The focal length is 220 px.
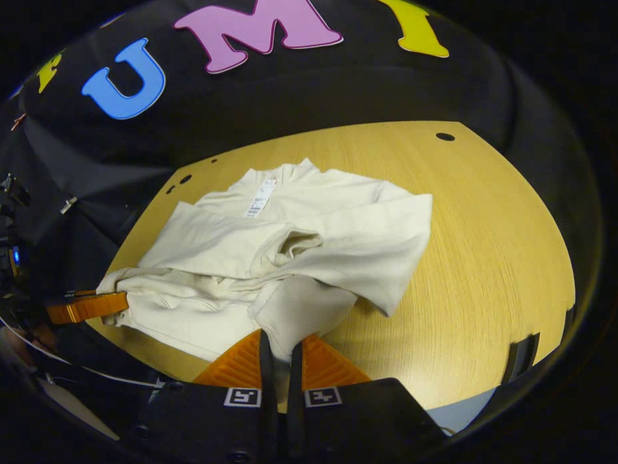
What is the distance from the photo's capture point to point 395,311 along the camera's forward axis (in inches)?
8.98

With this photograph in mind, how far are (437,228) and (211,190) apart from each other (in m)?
0.561

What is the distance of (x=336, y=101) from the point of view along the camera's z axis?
0.516 m

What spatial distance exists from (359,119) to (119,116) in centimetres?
72.4

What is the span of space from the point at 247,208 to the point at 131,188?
0.632 meters

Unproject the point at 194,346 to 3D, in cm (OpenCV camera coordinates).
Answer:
(-9.1, 10.9, 13.6)

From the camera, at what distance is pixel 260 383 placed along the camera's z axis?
6.8 cm

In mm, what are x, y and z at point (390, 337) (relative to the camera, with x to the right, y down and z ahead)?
(98, 134, 207)

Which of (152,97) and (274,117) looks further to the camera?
(274,117)

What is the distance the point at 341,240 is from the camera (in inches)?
11.71

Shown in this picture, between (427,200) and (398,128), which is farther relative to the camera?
(398,128)

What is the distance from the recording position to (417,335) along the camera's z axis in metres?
0.199

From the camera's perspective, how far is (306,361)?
0.091 meters

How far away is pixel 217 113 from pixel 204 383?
0.674 meters

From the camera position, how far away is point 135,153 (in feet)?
1.764

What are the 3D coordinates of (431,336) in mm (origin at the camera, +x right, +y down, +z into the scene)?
(147, 133, 192)

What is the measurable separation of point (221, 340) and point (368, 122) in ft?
2.375

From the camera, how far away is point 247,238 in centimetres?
32.5

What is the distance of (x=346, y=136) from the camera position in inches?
22.19

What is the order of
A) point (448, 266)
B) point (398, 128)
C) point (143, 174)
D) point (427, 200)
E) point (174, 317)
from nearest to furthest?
point (174, 317), point (448, 266), point (427, 200), point (398, 128), point (143, 174)

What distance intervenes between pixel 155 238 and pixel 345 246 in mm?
502

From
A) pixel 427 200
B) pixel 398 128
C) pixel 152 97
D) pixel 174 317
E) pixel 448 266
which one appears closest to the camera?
pixel 174 317

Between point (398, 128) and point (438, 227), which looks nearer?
point (438, 227)
